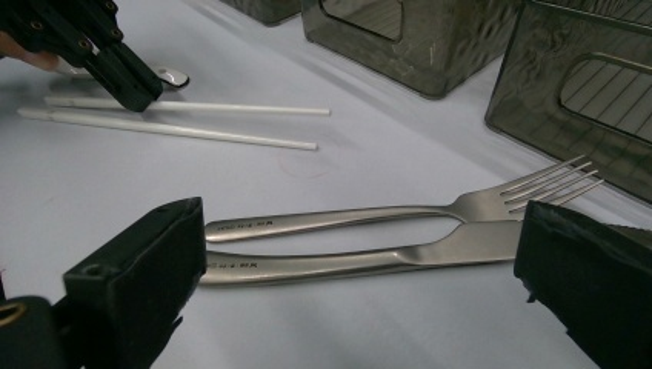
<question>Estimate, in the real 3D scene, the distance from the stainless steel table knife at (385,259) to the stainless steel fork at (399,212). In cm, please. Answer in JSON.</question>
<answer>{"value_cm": 2.8}</answer>
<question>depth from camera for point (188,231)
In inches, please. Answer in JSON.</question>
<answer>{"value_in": 3.0}</answer>
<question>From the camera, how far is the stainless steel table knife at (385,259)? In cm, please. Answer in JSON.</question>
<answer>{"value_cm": 15.6}</answer>
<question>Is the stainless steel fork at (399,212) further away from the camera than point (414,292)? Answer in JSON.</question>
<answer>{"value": true}</answer>
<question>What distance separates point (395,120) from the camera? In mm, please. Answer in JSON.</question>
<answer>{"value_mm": 221}</answer>
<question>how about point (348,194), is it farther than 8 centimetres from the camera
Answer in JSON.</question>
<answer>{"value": true}</answer>
